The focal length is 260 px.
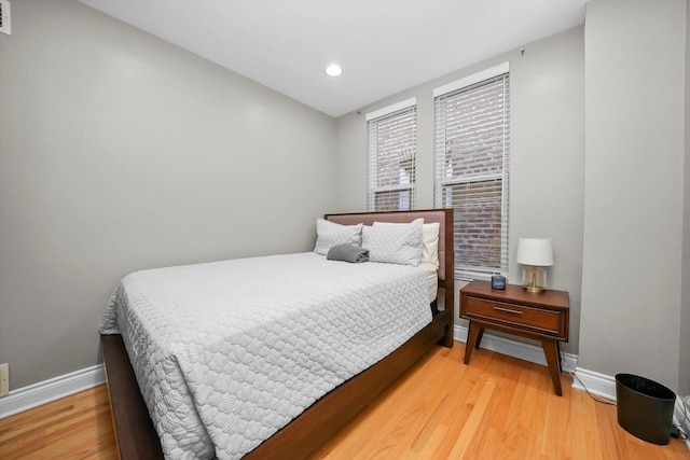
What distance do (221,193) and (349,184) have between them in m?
1.58

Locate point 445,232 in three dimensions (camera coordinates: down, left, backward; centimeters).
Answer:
(2, -90, -232)

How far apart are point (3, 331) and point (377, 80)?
3.36 meters

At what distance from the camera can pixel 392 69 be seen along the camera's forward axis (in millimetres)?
2477

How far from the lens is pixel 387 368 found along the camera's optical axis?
1573mm

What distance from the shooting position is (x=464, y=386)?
1755mm

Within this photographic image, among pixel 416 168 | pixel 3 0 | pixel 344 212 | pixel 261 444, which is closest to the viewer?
pixel 261 444

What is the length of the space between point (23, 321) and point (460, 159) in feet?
11.2

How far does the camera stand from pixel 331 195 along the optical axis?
3.53 meters

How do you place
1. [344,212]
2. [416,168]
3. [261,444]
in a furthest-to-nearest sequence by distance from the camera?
[344,212]
[416,168]
[261,444]

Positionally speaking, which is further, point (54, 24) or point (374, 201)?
point (374, 201)

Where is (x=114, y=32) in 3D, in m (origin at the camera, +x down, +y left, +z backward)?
(-1.43, 1.67, -1.89)

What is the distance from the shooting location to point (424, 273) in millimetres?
2072

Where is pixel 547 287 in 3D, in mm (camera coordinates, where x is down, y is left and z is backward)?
(445, -1576, -2033)

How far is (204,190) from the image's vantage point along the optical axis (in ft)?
7.69

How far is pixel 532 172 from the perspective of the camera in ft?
6.84

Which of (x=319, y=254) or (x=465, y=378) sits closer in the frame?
(x=465, y=378)

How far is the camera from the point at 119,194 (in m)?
1.90

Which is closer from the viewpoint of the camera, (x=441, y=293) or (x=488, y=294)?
(x=488, y=294)

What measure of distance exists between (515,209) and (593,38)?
1.18 m

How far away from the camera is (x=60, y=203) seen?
5.52 feet

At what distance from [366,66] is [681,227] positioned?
2.45m

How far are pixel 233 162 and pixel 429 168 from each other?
6.39ft
